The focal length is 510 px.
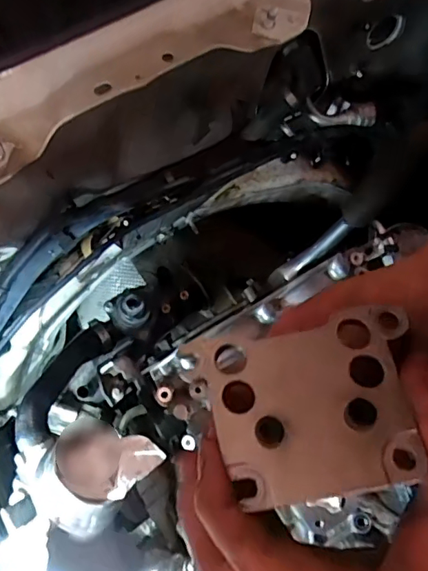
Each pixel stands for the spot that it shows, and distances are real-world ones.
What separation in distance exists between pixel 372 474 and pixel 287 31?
38.5 cm

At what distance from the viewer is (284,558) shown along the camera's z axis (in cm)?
17.6

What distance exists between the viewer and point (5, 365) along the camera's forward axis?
636mm

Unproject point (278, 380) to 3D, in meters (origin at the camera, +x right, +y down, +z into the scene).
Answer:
(0.024, 0.035, 0.196)

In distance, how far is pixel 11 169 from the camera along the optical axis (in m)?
0.388

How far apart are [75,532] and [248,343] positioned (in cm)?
28.3

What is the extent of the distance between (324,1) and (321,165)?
0.746ft

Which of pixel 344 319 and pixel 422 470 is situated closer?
pixel 422 470

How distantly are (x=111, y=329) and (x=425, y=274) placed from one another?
1.224 ft

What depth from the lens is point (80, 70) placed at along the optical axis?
381 mm

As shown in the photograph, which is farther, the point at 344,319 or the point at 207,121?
the point at 207,121

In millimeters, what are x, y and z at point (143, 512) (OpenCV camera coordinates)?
(-63, 199, 465)

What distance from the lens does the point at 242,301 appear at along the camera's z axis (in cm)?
72.0

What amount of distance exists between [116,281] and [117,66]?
15.52 inches

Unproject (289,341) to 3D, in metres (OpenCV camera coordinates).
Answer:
(0.029, 0.021, 0.201)

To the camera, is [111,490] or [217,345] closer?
[217,345]

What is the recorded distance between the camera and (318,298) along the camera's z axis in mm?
257

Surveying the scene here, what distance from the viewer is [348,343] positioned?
0.656 ft

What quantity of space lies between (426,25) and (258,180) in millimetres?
268

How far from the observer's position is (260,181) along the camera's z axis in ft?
2.195

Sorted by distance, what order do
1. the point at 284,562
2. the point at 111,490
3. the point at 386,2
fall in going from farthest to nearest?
the point at 386,2, the point at 111,490, the point at 284,562

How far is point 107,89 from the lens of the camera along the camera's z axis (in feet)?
1.304

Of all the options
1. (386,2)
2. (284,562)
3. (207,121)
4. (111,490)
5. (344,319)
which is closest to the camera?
(284,562)
